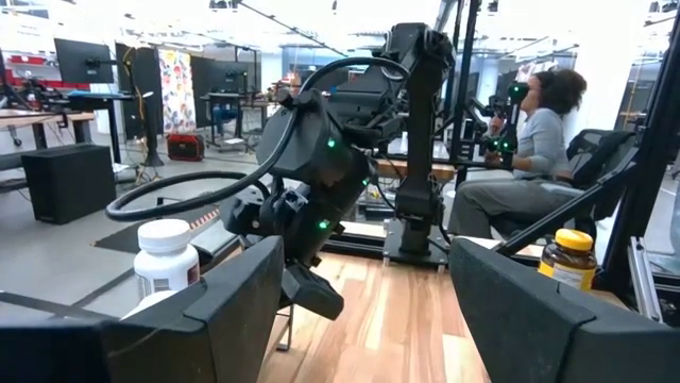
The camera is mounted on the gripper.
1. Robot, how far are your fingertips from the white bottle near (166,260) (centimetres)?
approx 31.8 cm
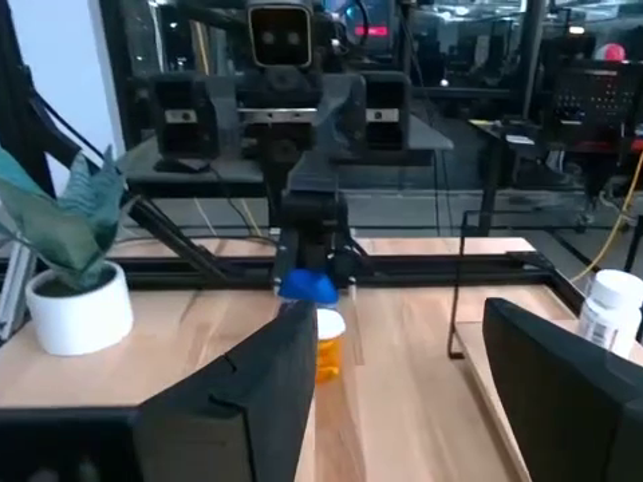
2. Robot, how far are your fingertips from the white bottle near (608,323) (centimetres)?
approx 37.0 cm
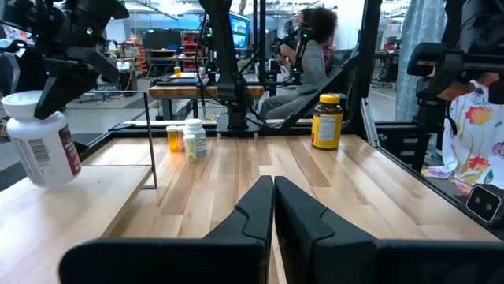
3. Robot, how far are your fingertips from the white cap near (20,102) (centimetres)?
approx 41.0 cm
